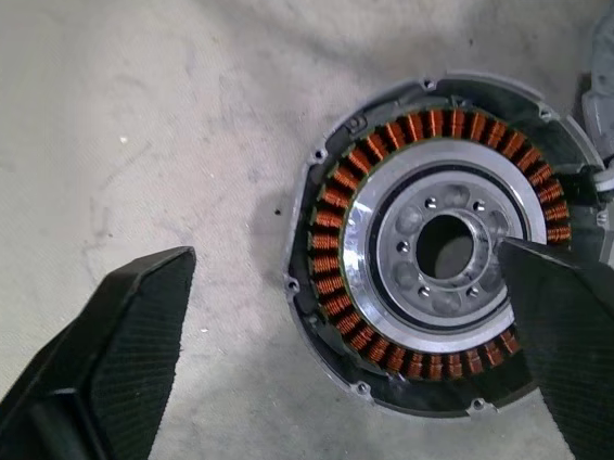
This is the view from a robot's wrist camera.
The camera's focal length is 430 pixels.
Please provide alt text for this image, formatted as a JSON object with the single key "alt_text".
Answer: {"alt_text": "Top-down view of an open round motor with a ring of copper coils, resting on a grey surface between two dark gripper fingers."}
Is the gap between the camera and the surface at (x=593, y=314) smaller than 10 cm?
Answer: yep
Need depth of the surface at (x=502, y=35) from the camera.
Answer: 13.8 cm
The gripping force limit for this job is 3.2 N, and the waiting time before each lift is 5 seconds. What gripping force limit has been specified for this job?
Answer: The specified gripping force limit is 3.2 N.
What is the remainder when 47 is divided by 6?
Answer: The remainder is 5.
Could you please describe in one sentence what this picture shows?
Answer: The picture shows a round, open motor assembly with copper windings around a metallic centre, lying on a grey surface with two dark, ribbed gripper fingers in the foreground.
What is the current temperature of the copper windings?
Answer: The temperature of the windings cannot be determined from a photograph.
What's the depth to the motor housing located at (x=434, y=242)?
Answer: 11.9 cm
